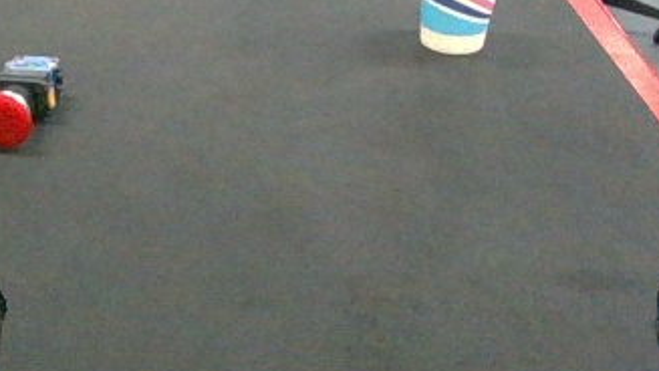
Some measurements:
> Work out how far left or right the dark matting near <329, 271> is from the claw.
right by 29 mm
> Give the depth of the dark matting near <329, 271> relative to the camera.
444 mm
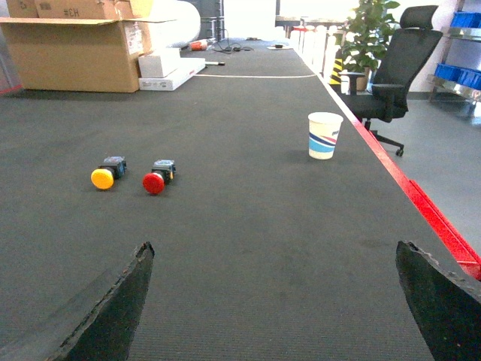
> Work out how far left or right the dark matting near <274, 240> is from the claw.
right by 29 mm
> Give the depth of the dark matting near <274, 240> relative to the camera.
443 mm
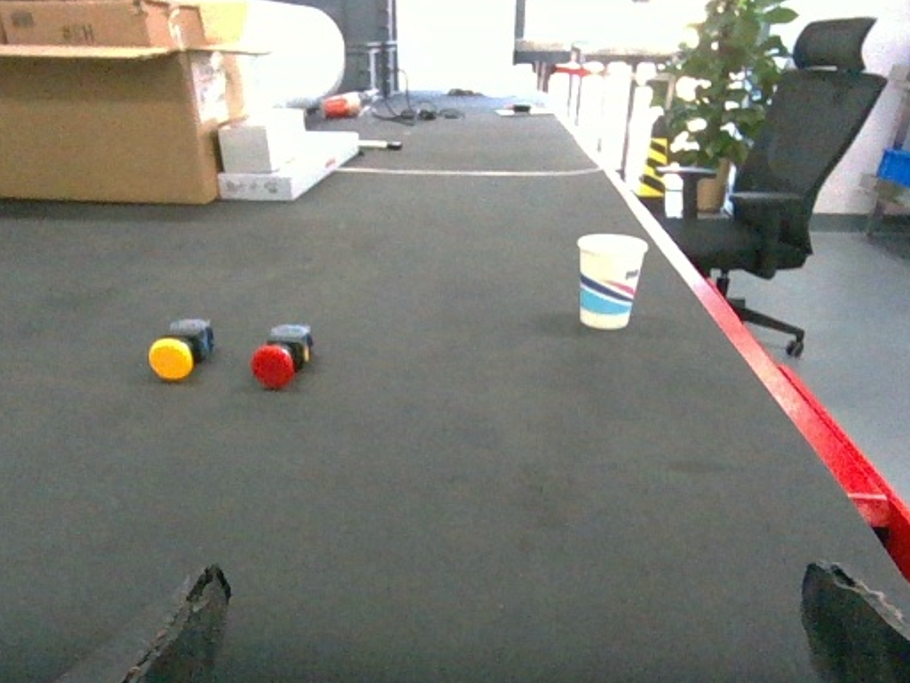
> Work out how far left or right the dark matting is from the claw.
right by 29 mm
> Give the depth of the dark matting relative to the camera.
478 mm
